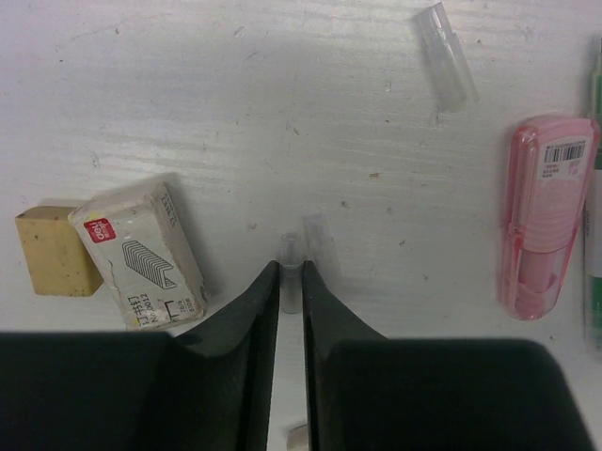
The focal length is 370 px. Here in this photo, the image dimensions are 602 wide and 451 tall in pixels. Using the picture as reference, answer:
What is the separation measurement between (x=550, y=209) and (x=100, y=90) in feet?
0.53

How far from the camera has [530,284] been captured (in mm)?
147

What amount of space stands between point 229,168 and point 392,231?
0.07 meters

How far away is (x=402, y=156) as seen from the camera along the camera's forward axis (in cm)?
13.4

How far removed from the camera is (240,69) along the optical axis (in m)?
0.12

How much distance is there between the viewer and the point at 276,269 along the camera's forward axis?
0.458 ft

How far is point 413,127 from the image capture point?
0.13 m

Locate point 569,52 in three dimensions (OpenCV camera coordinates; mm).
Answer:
(88, -59, 122)

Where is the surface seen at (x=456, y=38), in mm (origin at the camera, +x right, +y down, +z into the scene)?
(49, -62, 119)

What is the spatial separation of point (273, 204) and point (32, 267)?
0.09m

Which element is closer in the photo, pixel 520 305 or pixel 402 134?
pixel 402 134

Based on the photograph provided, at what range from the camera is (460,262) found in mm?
153

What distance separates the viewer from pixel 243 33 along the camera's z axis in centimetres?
11.6

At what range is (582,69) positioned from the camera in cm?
12.4

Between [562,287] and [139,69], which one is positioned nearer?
[139,69]

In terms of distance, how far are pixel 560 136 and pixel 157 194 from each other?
5.39 inches

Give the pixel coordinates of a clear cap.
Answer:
(290, 252)
